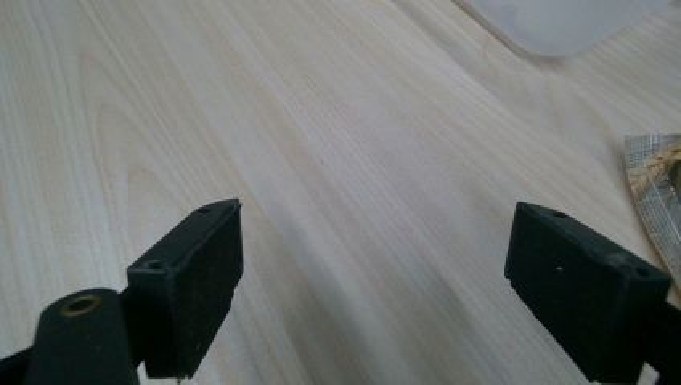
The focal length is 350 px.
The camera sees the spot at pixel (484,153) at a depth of 15 cm.
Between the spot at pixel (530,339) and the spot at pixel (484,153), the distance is 7 cm.
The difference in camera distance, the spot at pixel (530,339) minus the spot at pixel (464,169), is -3 cm.
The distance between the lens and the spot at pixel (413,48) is 18 cm.
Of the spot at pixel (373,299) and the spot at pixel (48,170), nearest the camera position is the spot at pixel (373,299).
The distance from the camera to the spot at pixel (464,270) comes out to 13 cm.
